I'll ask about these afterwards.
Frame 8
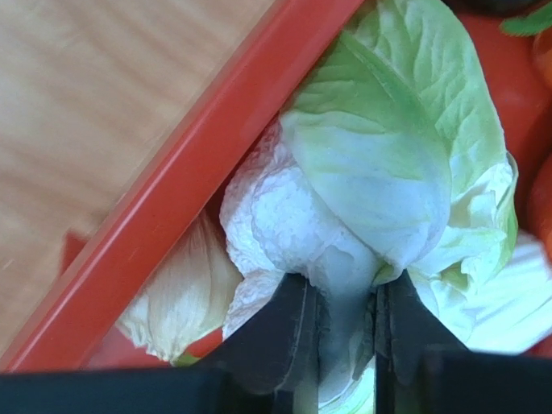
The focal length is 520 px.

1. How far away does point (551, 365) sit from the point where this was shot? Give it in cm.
3.2
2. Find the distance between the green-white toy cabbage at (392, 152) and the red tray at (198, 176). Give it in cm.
4.5
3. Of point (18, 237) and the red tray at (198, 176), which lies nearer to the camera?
red tray at (198, 176)
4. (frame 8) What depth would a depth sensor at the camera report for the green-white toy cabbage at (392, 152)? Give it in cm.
12.0
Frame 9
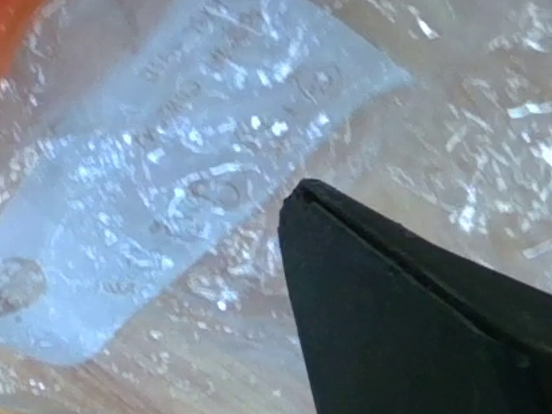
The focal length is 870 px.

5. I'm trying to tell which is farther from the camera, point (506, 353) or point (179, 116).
point (179, 116)
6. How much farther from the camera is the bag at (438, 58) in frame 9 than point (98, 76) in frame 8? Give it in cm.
3.4
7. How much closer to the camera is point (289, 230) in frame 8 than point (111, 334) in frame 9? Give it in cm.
13.7
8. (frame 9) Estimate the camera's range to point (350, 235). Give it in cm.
12.3
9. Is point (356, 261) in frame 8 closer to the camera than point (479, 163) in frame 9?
Yes
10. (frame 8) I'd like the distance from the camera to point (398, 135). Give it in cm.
12.0
